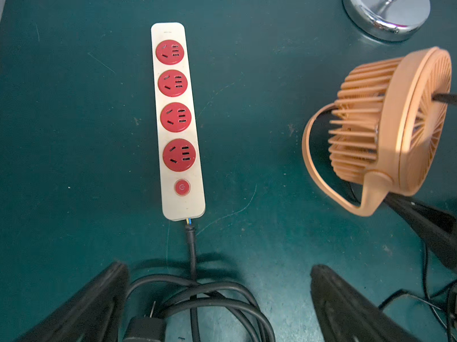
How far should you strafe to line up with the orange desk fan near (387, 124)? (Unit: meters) right by 0.139
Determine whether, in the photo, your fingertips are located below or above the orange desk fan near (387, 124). below
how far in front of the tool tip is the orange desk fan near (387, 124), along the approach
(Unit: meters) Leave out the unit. 0.093
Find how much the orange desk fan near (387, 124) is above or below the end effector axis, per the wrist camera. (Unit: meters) up by 0.045
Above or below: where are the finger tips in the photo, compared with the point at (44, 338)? above
